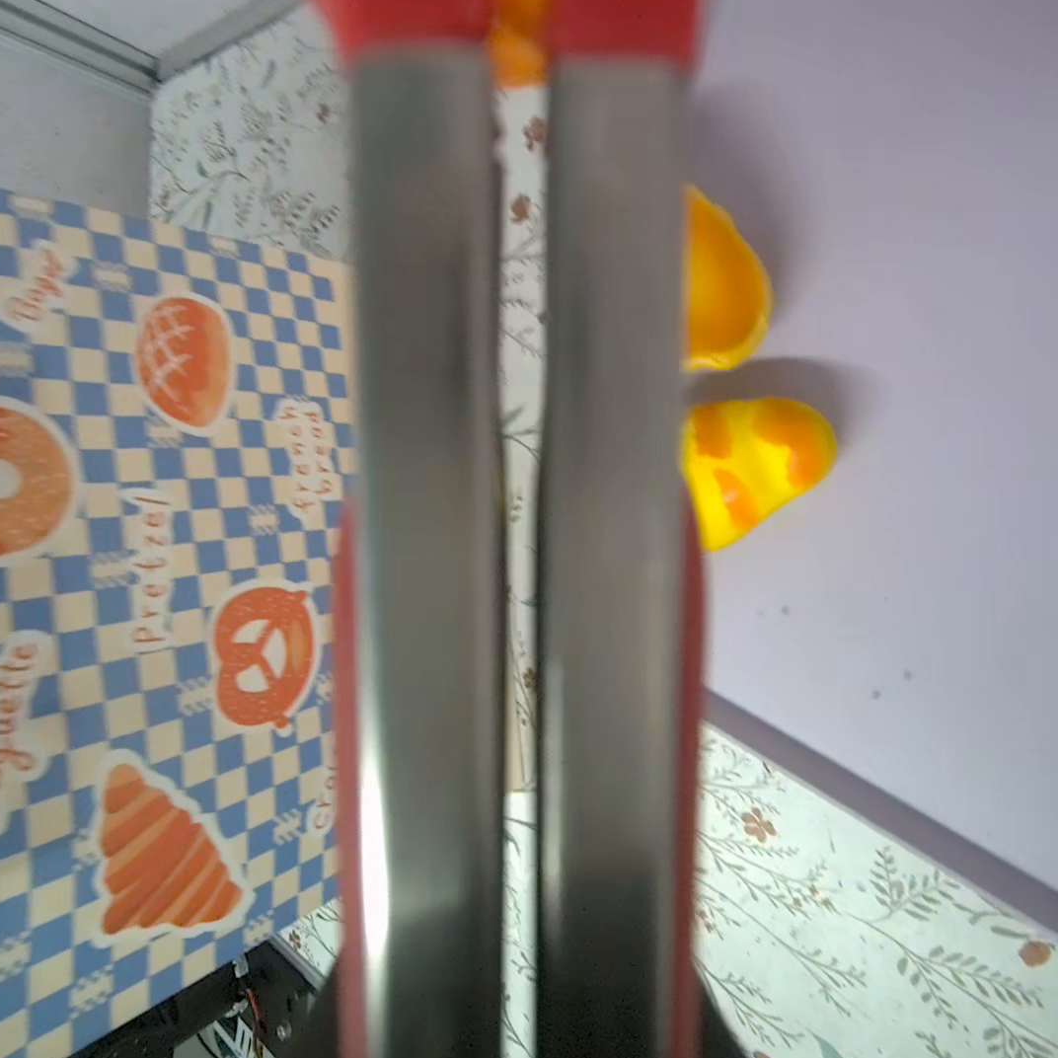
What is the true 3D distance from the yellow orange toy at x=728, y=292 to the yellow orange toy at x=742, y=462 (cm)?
~6.6 centimetres
